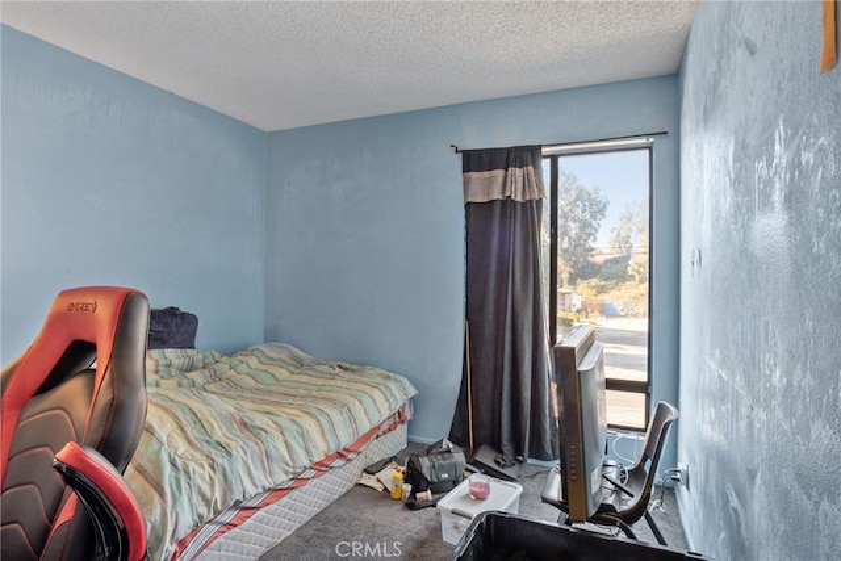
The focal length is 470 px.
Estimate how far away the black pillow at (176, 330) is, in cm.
316.5
